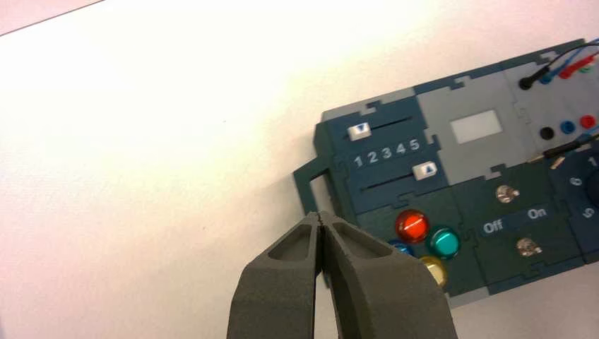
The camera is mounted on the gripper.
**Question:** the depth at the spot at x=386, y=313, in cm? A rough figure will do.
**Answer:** 7 centimeters

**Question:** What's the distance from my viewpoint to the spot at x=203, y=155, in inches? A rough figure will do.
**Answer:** 16 inches

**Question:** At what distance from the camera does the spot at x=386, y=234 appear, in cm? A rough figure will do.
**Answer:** 30 centimeters

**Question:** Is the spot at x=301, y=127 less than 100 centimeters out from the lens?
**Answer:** Yes

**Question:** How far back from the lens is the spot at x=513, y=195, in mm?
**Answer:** 301 millimeters

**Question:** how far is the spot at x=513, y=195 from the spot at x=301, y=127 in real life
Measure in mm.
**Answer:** 247 millimeters

